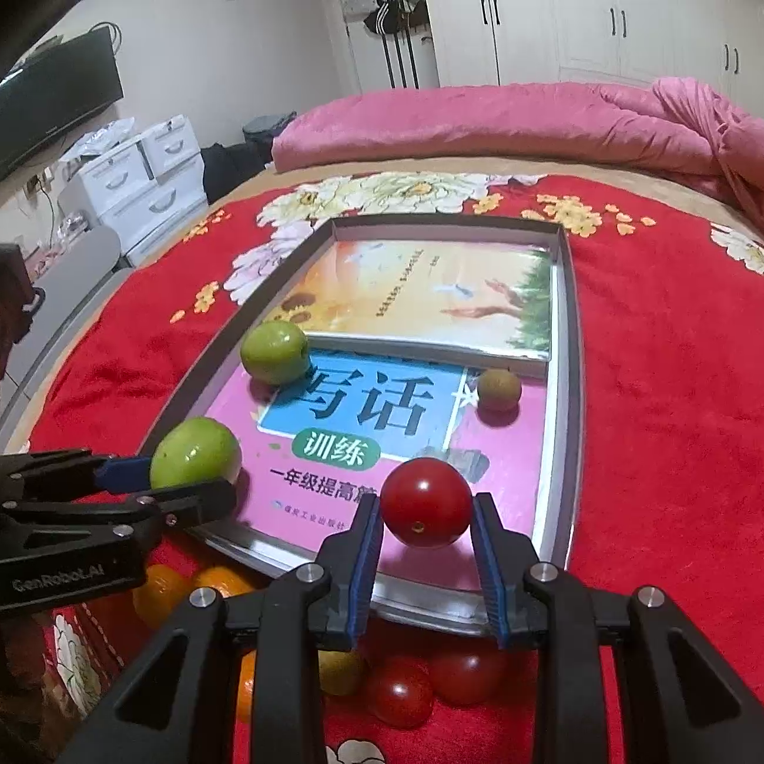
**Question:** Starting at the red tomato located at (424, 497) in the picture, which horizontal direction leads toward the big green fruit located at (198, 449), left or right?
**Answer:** left

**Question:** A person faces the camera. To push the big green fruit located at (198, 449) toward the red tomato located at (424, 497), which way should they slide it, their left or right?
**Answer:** left

